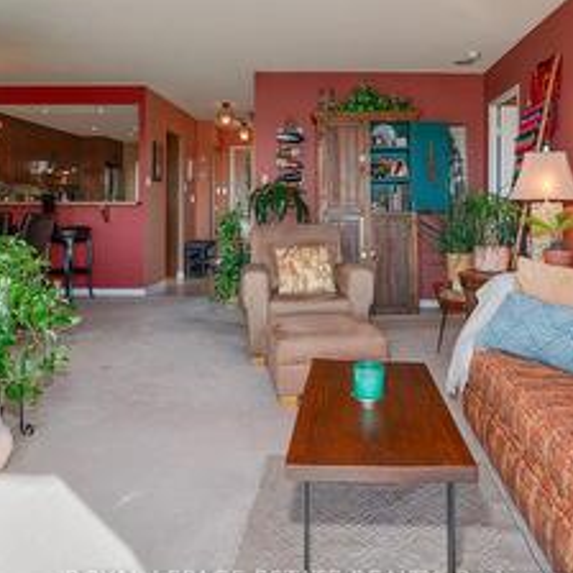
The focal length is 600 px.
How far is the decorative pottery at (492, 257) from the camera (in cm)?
417.2
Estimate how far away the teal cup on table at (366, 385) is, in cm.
200.6
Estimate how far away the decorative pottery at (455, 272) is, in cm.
504.7
